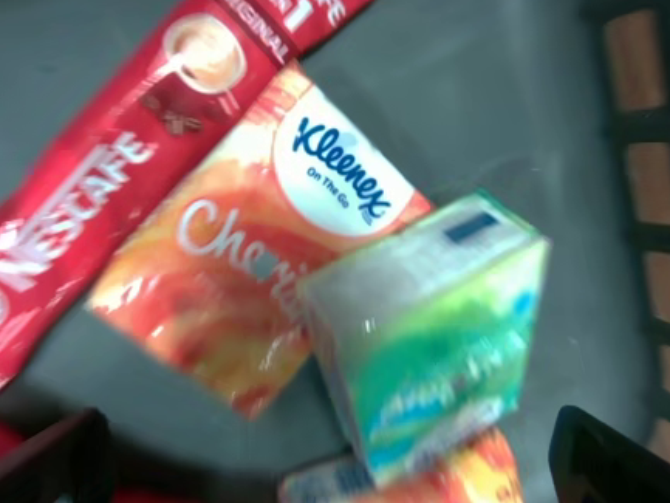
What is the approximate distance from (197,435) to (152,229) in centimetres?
6.7

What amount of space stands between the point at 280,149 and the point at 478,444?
0.104m

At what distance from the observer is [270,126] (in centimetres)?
12.8

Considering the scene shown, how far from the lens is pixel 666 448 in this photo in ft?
0.565

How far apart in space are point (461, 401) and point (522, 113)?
0.296 feet

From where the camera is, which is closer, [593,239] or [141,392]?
[141,392]

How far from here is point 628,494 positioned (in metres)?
0.071

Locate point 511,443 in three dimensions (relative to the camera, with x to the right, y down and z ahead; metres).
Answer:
(0.065, 0.071, 0.185)

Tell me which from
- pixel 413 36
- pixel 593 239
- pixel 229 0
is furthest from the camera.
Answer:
pixel 593 239

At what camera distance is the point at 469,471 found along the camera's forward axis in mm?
147

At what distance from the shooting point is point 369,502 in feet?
0.471

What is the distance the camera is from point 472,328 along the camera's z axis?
11.5 cm

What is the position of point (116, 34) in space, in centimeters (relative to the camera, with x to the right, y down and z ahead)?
(-5.5, -5.4, 12.6)

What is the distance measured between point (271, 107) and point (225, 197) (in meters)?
0.026

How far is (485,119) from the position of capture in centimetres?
15.6

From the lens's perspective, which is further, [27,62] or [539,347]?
[539,347]

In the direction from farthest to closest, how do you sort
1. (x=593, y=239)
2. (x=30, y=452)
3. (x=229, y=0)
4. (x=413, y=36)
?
(x=593, y=239)
(x=413, y=36)
(x=229, y=0)
(x=30, y=452)

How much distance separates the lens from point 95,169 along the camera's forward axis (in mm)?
125

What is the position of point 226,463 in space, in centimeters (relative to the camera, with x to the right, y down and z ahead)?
(-3.5, 6.8, 15.9)

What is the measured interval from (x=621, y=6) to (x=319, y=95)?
84 mm

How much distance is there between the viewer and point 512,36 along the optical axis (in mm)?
151

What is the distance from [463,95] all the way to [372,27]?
3.4cm
